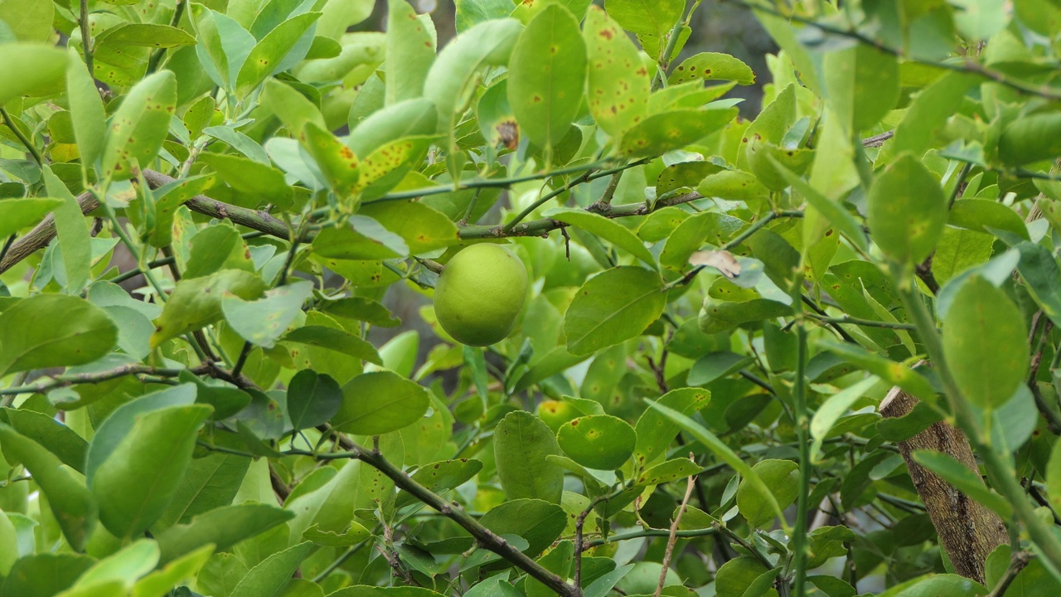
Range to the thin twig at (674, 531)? 730 mm.
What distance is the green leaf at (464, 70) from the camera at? 614 mm.
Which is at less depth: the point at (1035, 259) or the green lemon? The point at (1035, 259).
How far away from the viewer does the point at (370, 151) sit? 603 mm.
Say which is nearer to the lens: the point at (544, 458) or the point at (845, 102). The point at (845, 102).
